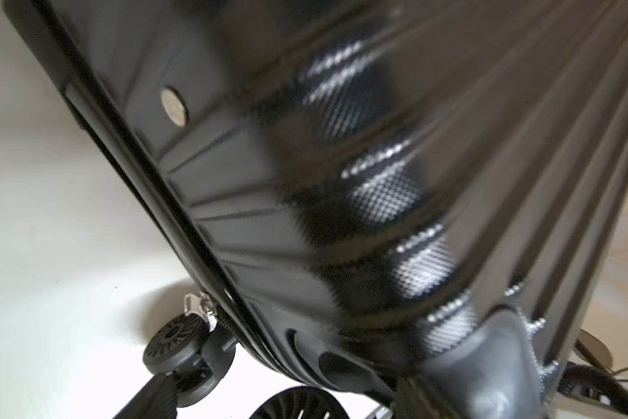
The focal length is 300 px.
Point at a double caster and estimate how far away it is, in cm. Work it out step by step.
Location: (190, 349)
Opposite edges: (163, 326), (224, 375)
Size in the image = sqrt((224 - 163)**2 + (375 - 326)**2) = 78 px
Actual size ~ 5.9 cm
Distance from the camera = focal length * actual size / size in the image = 300 * 5.9 / 78 = 22.7 cm
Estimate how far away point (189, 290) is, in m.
0.256
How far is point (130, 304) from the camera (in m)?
0.234
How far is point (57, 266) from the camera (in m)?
0.211
